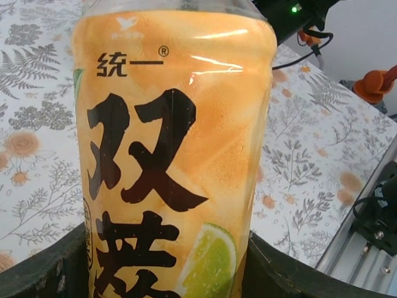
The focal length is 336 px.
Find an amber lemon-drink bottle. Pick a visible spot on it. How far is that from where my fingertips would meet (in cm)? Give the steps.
Where the fingertips would meet: pixel (164, 227), depth: about 14.9 cm
Amber lemon-drink bottle: pixel (174, 192), depth: about 8.5 cm
Forward = object depth - fingertip depth = 8.5 - 14.9 = -6.4 cm
Right of the fingertips: about 0.2 cm
Down from the fingertips: about -1.7 cm
Distance = sqrt(forward^2 + right^2 + down^2) = sqrt((-6.4)^2 + 0.2^2 + (-1.7)^2) = 6.6 cm
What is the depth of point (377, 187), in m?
0.538
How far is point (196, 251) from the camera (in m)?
0.090
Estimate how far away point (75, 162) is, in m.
0.438
